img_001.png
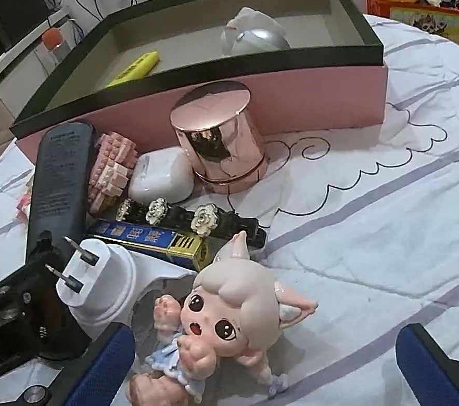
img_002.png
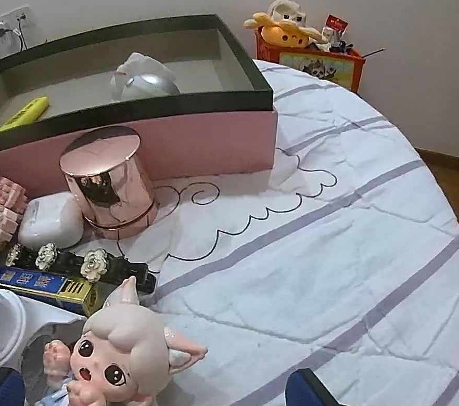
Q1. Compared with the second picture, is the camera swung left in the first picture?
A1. Yes.

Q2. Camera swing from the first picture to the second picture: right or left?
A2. Right.

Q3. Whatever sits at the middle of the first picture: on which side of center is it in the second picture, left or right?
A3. Left.

